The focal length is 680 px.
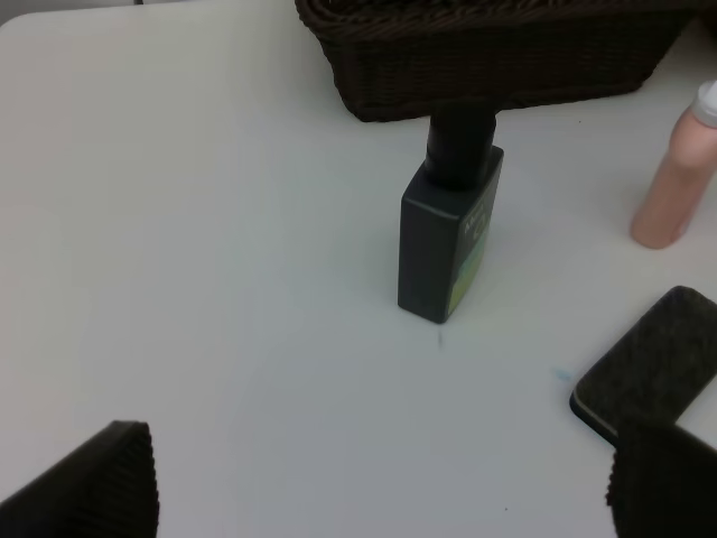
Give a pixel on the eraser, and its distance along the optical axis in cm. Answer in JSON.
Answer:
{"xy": [650, 369], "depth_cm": 38.9}

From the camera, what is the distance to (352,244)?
466 mm

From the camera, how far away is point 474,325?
0.43 meters

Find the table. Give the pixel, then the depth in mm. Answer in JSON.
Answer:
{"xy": [202, 224], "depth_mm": 479}

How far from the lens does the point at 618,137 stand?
525 mm

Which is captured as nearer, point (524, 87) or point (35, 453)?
point (35, 453)

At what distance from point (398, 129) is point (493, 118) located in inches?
8.22

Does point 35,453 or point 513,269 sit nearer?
point 35,453

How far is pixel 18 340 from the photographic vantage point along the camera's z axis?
16.73 inches

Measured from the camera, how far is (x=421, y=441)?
382mm

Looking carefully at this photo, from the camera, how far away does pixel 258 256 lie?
462 mm

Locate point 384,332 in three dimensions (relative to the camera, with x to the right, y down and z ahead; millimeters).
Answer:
(17, 41, 425)

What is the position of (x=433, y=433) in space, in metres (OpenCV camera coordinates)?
(0.042, 0.094, 0.385)

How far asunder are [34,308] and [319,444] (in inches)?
8.14

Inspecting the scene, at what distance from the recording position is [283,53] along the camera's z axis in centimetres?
58.9

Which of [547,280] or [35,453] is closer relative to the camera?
[35,453]

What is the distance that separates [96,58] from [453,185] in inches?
15.38

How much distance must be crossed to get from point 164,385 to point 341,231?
15.5 centimetres

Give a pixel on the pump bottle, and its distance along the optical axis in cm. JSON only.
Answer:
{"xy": [447, 240], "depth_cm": 35.2}

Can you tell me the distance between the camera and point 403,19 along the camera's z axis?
17.53 inches

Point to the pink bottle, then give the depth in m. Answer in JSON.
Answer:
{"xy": [672, 191], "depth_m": 0.420}
